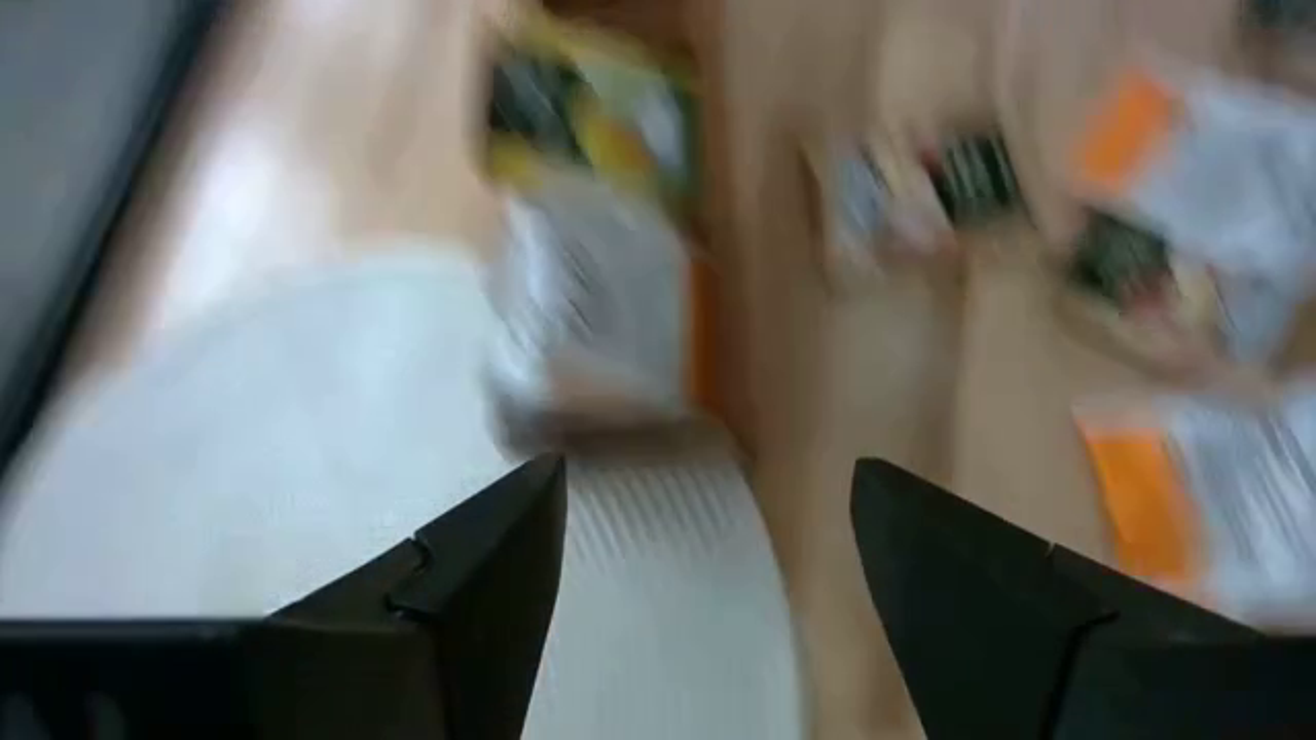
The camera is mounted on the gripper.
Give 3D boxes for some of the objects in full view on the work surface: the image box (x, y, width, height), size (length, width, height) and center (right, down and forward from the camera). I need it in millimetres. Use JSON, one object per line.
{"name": "small food packet", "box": [485, 173, 231, 273], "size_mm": [85, 64, 80], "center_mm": [-13, -15, 227]}

